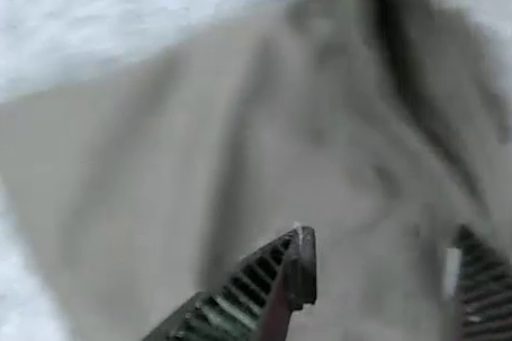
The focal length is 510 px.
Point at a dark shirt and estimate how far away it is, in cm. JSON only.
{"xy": [326, 154], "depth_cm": 20.6}
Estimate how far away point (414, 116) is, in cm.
20.7
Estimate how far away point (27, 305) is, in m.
0.204
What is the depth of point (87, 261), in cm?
20.3
